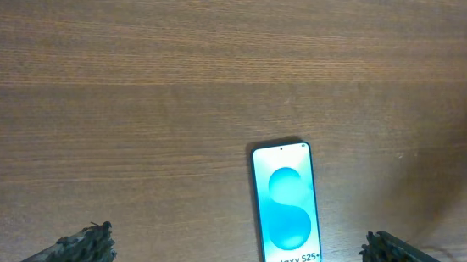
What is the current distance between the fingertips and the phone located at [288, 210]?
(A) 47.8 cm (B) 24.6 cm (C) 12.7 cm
B
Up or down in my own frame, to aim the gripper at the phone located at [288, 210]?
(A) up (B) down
B
